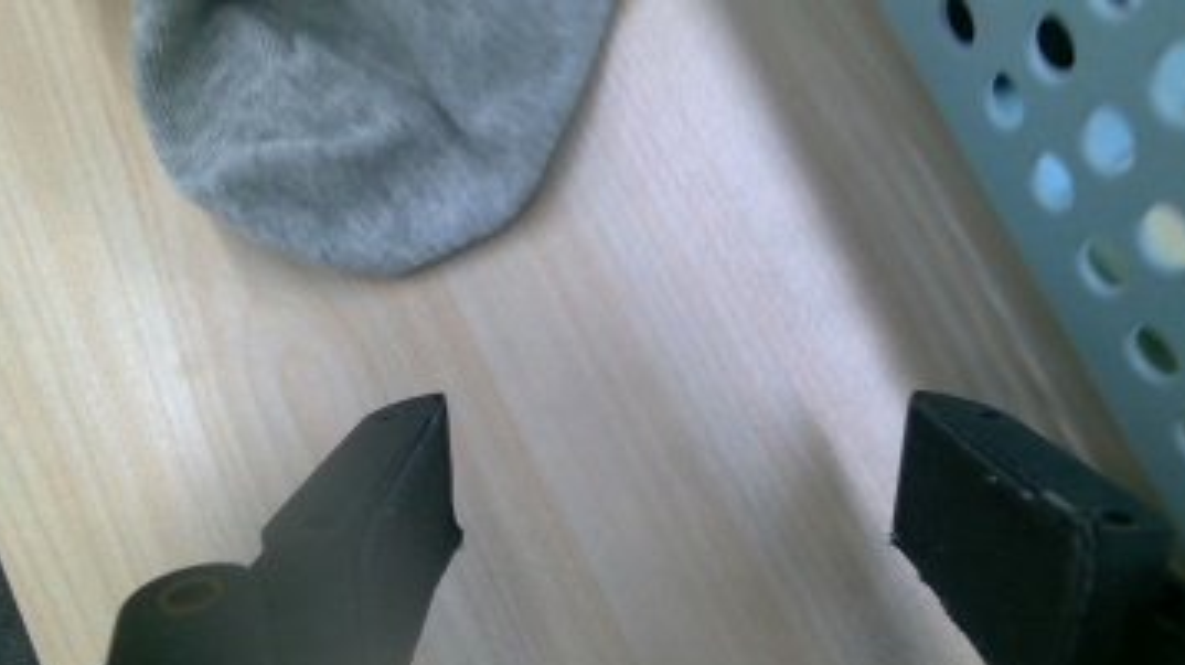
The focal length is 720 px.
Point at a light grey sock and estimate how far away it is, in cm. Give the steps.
Position in the image: (355, 120)
Endpoints: (153, 137), (557, 137)
Size in the image = 557 − 153 = 404 px
Actual size ≈ 7.5 cm
Depth = focal length × actual size ÷ size in the image = 720 × 7.5 ÷ 404 = 13.4 cm
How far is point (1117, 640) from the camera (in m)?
0.067
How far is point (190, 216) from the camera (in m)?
0.150
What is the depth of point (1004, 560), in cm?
7.6
